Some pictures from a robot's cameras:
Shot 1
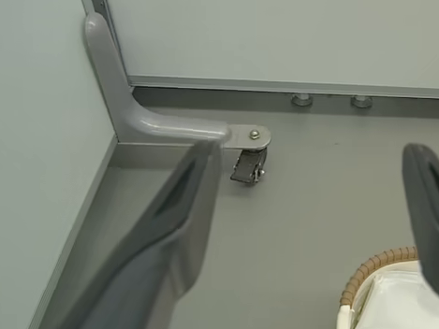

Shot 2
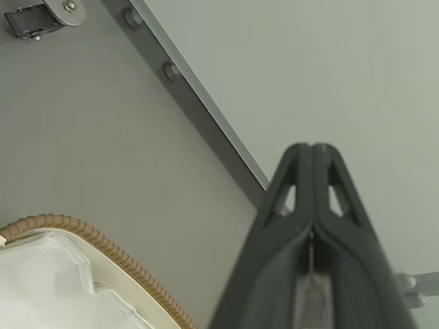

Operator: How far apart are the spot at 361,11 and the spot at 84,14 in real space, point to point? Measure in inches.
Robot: around 13.6 inches
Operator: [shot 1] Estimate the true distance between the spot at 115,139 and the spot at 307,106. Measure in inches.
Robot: around 13.0 inches
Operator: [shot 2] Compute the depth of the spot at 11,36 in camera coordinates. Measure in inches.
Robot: around 23.1 inches
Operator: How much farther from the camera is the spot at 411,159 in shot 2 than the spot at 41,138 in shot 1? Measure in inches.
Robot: 8.6 inches
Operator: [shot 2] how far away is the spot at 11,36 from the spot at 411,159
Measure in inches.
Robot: around 22.9 inches
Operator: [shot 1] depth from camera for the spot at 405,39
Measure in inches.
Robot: around 24.4 inches
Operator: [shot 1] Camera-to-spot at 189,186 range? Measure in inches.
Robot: around 3.8 inches
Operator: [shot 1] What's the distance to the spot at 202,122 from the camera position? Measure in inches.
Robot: around 25.1 inches
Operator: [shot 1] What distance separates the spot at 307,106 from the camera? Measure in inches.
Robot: around 30.9 inches
